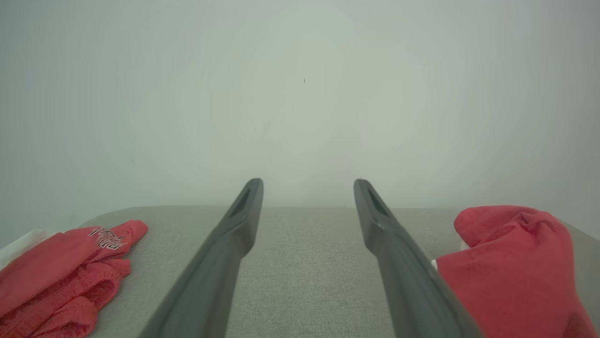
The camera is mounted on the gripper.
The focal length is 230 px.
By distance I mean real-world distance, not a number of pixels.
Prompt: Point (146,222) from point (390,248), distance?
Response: 43.2 centimeters

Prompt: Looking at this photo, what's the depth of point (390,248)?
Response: 7.3 centimeters

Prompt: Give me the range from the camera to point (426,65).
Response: 55.3 centimeters

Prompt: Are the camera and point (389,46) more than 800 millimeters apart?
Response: no

